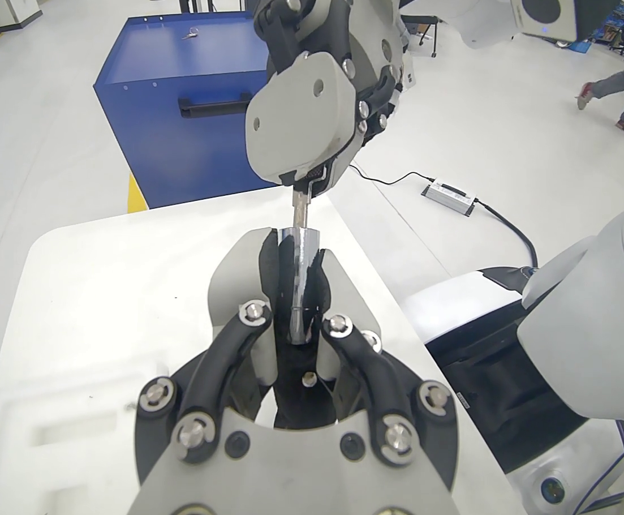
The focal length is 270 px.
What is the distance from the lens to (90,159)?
5.159 feet

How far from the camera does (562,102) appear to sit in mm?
2870

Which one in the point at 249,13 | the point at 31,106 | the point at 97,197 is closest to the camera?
the point at 249,13

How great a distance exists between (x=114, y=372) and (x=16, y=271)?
131.5 cm

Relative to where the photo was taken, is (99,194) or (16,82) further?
(16,82)

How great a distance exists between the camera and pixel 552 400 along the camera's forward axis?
2.025 feet

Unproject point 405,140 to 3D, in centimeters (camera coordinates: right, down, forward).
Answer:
(71.7, -89.5, 207.5)

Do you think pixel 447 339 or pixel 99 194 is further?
pixel 99 194

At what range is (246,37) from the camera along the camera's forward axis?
2.348 ft

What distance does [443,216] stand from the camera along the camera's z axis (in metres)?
1.560

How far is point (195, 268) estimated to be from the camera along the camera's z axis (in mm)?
463

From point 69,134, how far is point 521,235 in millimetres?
2977

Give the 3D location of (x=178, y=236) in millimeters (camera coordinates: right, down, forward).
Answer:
(-257, -41, 505)

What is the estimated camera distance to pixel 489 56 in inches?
145.10

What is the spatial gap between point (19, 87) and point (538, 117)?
4.963m

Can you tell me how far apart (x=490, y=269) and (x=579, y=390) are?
62.8cm

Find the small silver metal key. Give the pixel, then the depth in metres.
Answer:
(193, 31), 0.715 metres

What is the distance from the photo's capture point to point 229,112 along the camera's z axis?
50.9cm
